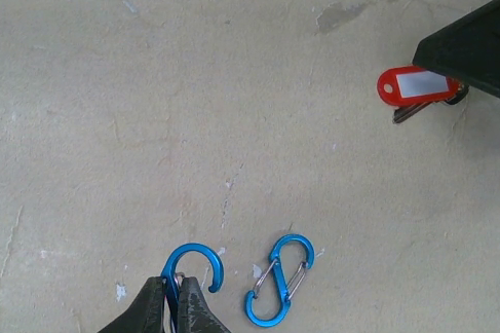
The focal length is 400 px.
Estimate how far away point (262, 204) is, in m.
0.21
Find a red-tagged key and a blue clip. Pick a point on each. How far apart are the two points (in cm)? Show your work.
Red-tagged key: pixel (404, 86), depth ≈ 22.8 cm
Blue clip: pixel (285, 295), depth ≈ 20.7 cm
Gap in the image plane ≈ 13.7 cm
Depth gap = 22.8 − 20.7 = 2.1 cm
Straight-line distance = √(gap in the image plane² + depth gap²) = √(13.7² + 2.1²) = 13.9 cm
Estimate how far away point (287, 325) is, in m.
0.21
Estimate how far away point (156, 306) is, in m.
0.11
